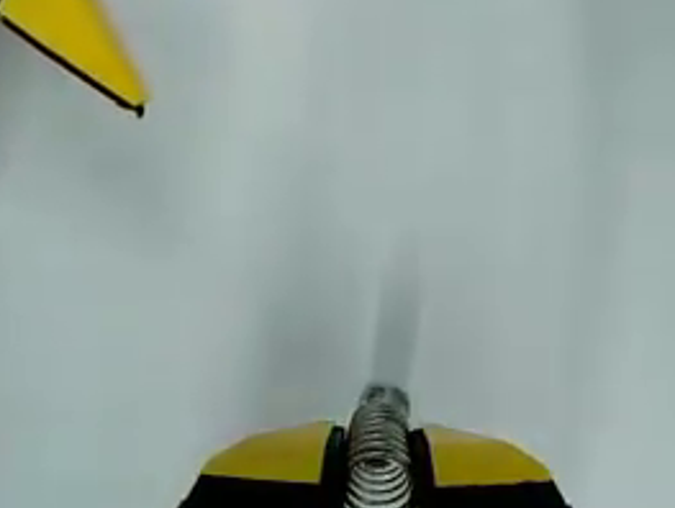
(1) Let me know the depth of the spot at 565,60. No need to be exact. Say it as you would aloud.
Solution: nineteen centimetres
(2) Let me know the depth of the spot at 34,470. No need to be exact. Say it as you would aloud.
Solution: nineteen centimetres
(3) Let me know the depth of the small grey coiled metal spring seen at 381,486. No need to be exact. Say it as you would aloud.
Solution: ten centimetres
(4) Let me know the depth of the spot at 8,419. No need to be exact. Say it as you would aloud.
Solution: nineteen centimetres
